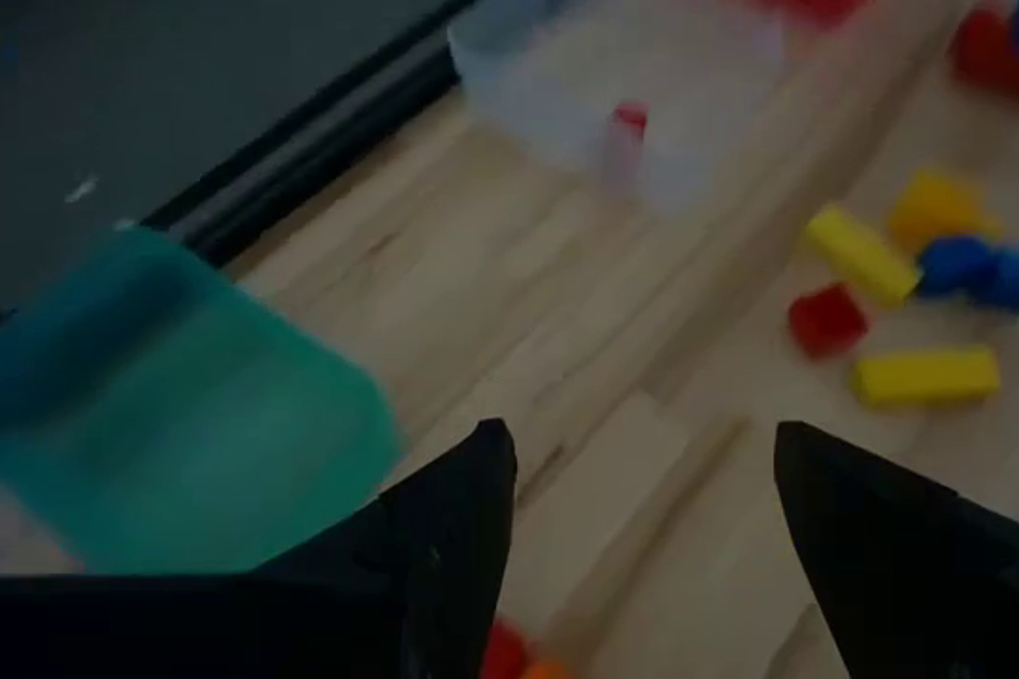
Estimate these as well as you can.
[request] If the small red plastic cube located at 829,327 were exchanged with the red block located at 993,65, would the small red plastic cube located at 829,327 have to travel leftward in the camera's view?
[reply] no
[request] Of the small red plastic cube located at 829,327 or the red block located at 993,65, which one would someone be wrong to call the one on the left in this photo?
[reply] the red block
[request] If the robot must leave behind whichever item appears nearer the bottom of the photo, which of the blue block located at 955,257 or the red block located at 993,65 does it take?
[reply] the red block
